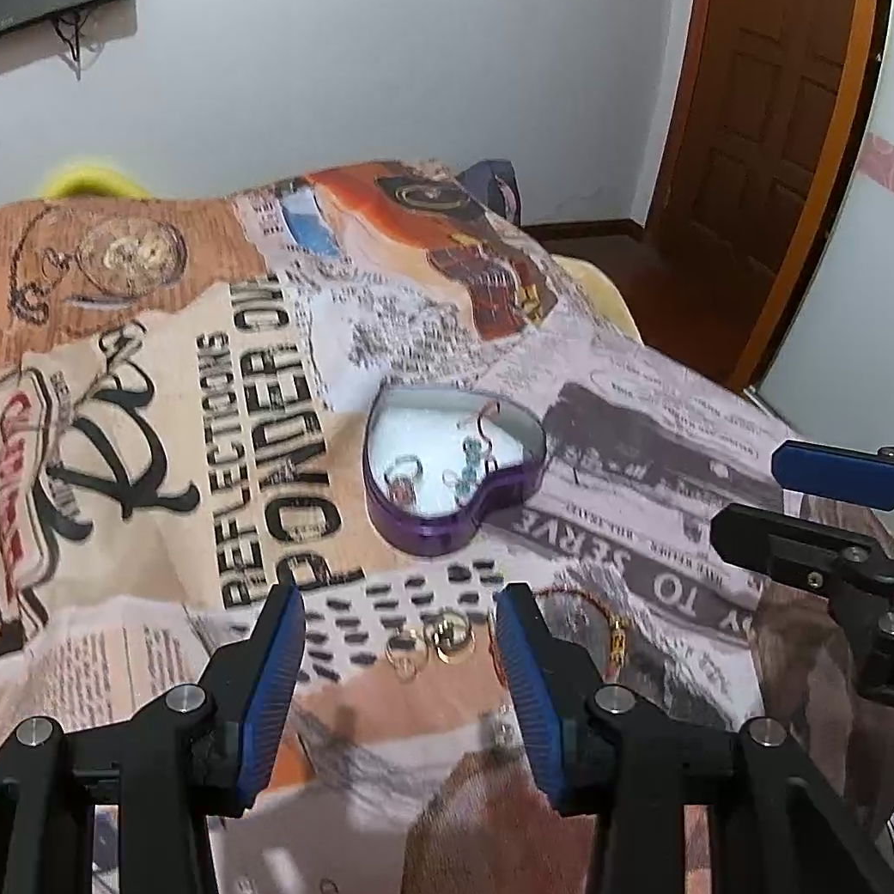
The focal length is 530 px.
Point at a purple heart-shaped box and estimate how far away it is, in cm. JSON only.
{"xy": [453, 471], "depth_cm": 27.2}
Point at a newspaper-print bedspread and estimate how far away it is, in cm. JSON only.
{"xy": [161, 444], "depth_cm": 29.6}
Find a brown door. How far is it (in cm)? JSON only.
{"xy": [771, 85], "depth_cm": 110.1}
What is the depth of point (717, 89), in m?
1.309
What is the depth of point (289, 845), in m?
0.138
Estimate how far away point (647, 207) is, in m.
1.907
